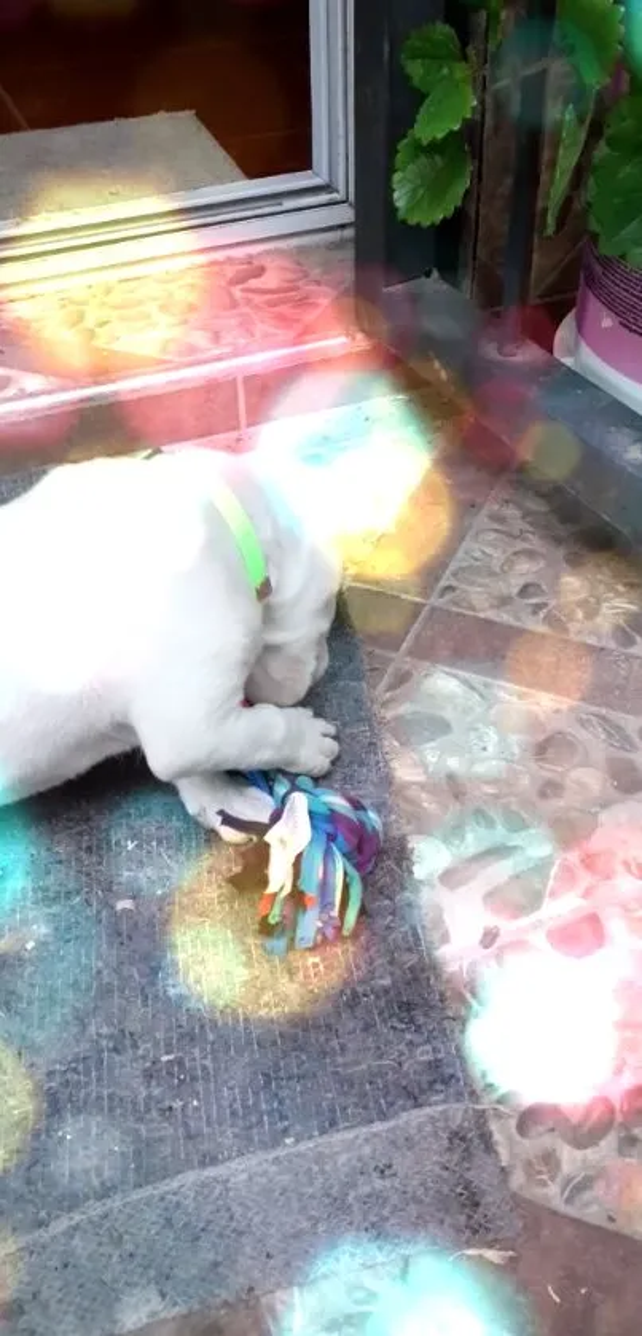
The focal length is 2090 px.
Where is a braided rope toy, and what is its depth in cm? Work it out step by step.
Position in the image: (311, 860)
Edge pixels: (309, 779), (311, 948)
Apparent size = √((311 − 309)² + (948 − 779)²) = 169 px
Physical size ≈ 11.0 cm
Distance = focal length × physical size ÷ apparent size = 2090 × 11.0 ÷ 169 = 136.0 cm
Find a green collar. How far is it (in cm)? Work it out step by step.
Position in the image: (238, 534)
Edge pixels: (156, 449), (271, 591)
Apparent size = √((271 − 156)² + (591 − 449)²) = 183 px
Physical size ≈ 11.9 cm
Distance = focal length × physical size ÷ apparent size = 2090 × 11.9 ÷ 183 = 135.9 cm
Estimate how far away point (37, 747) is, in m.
1.371
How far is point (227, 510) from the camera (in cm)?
136.4
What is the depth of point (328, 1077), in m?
1.278
